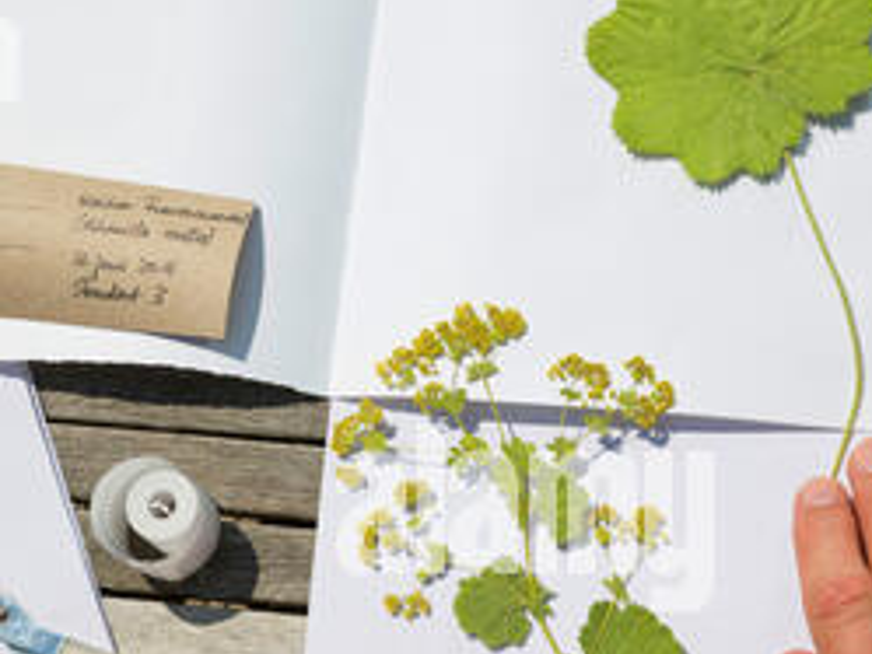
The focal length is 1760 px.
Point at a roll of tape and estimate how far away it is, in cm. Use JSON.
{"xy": [155, 519], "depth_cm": 58.6}
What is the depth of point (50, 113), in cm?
62.5
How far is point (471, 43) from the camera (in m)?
0.62
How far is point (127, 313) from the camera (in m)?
0.61
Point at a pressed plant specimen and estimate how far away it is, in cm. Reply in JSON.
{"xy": [537, 501], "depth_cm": 60.3}
